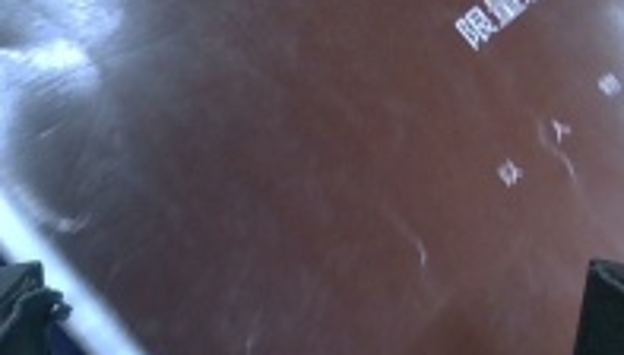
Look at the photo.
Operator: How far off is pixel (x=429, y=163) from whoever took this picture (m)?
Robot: 0.109 m
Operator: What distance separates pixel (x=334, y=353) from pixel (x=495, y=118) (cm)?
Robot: 4.6 cm
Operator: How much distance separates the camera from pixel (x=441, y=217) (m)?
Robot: 0.107 m
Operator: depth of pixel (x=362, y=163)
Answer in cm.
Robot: 10.7 cm
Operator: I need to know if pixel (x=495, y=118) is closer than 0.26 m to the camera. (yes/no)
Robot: yes
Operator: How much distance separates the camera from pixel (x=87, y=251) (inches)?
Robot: 3.7 in
